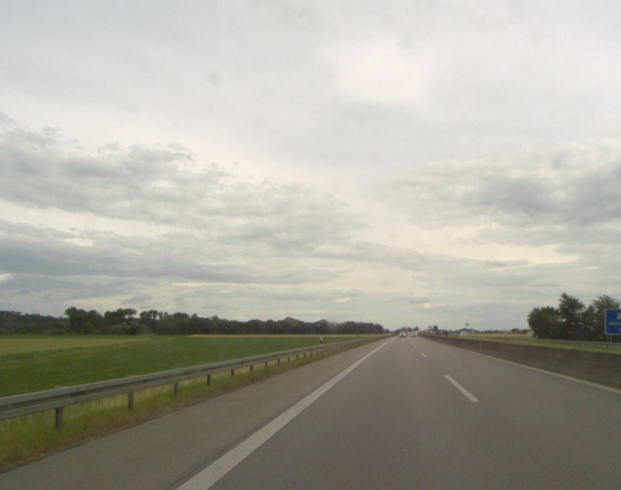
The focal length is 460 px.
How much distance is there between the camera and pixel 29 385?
104 ft

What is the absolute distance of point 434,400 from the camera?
997 centimetres

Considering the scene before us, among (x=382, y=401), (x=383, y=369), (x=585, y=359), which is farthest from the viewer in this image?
(x=383, y=369)

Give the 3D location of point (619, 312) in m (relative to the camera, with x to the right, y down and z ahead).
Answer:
(29.78, 5.94, 39.51)

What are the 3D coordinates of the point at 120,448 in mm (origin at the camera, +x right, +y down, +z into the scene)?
(-2807, 3062, 7024)

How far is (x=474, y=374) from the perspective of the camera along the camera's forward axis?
1503cm

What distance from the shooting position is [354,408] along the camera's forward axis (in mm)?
9650

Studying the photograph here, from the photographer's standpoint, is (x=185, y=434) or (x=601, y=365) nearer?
(x=185, y=434)

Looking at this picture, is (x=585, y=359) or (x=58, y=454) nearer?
(x=58, y=454)

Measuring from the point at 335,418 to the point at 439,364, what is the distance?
42.7 ft

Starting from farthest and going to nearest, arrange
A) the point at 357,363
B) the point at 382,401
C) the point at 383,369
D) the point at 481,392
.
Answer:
the point at 357,363
the point at 383,369
the point at 481,392
the point at 382,401

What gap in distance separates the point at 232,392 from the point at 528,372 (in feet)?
34.1

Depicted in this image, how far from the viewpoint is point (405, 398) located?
1055 centimetres

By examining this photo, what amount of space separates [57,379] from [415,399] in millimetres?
33219

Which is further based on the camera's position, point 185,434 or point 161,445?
point 185,434

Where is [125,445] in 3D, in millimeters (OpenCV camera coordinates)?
(-2842, 3121, 7300)

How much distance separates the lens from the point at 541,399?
9419 mm

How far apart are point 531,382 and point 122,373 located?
3588cm

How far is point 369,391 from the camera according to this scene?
12159mm

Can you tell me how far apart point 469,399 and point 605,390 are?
3.75 meters

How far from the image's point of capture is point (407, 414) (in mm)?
8427

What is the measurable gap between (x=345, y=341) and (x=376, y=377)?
2674 cm

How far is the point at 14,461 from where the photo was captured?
6.49m
